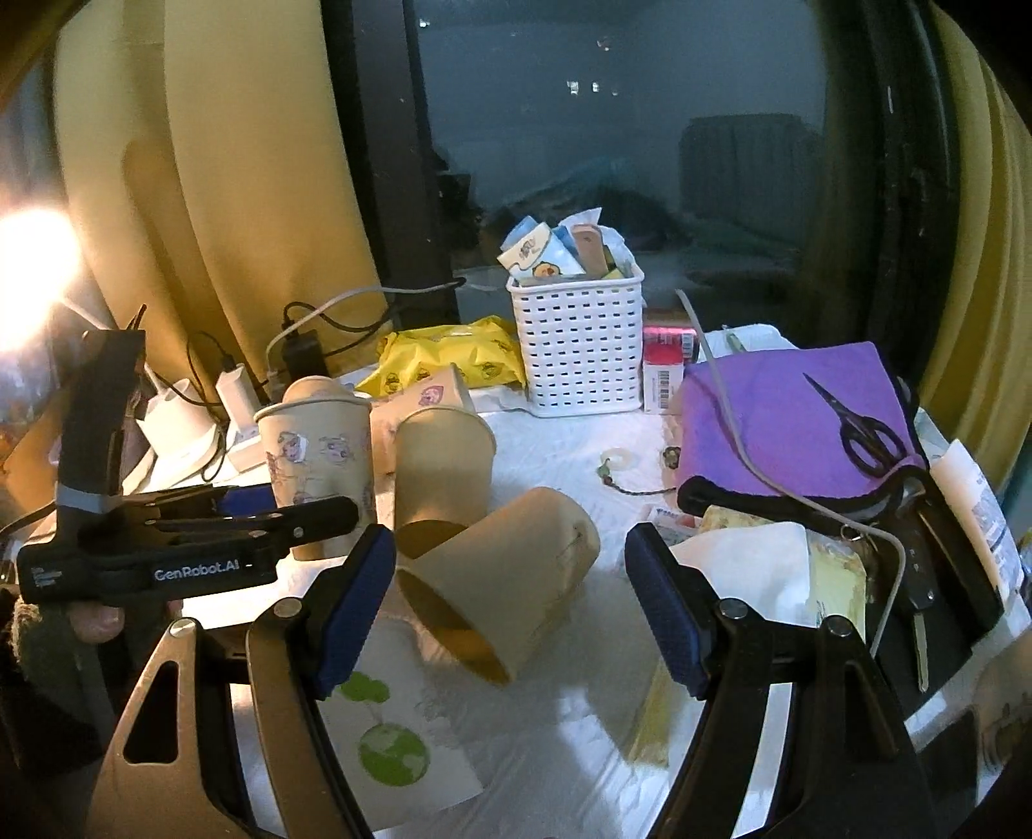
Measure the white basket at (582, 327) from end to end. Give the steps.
True size ≈ 9.5 cm
Edges: (521, 347), (642, 344)
Apparent size = sqrt((642 - 521)^2 + (347 - 344)^2) = 121 px
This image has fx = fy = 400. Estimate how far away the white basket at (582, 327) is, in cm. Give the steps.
Distance = focal length * true size / apparent size = 400 * 9.5 / 121 = 31.4 cm
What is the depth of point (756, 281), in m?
0.514
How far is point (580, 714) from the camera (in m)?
0.148
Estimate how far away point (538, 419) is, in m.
0.336
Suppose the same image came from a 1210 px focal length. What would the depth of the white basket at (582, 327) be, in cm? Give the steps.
Distance = focal length * true size / apparent size = 1210 * 9.5 / 121 = 95.0 cm
